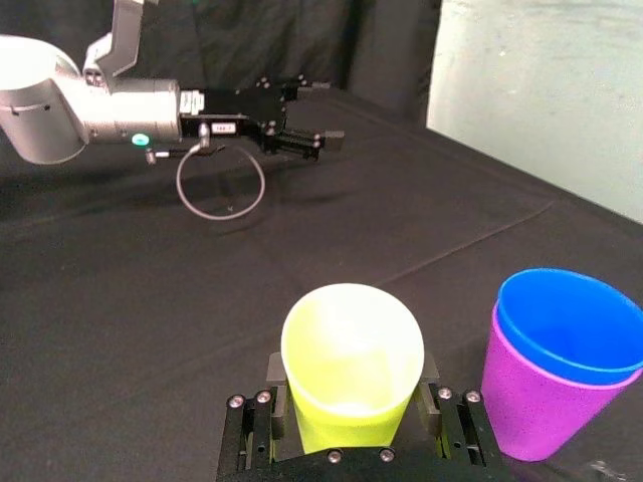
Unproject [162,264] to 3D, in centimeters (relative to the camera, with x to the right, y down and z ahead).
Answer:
(-14.7, 1.6, 35.6)

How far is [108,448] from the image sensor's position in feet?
0.730

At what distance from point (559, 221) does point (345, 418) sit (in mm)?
365

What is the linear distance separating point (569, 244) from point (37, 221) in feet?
1.769

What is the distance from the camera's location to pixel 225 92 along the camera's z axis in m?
0.370

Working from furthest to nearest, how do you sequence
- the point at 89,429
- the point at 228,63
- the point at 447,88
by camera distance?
the point at 447,88 > the point at 228,63 > the point at 89,429

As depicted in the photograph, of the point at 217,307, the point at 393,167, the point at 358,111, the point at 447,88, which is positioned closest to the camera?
the point at 217,307

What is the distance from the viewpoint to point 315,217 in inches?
16.48

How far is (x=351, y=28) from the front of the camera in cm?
80.1

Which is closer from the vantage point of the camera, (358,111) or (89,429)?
(89,429)

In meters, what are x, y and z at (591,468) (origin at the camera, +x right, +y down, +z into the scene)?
(0.144, 0.120, 0.213)

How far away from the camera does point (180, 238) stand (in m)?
0.389

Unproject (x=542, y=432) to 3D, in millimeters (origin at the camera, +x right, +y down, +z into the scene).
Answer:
(106, 90, 191)

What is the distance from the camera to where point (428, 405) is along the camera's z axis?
0.154m

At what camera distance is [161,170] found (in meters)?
0.512

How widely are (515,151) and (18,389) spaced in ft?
2.811

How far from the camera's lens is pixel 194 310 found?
1.016 feet

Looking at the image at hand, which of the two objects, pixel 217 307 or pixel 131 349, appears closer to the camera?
pixel 131 349

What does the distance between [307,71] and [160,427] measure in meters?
0.752

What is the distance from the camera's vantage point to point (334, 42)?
0.800 m

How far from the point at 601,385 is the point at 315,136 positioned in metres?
0.283

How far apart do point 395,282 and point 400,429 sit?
0.131 metres
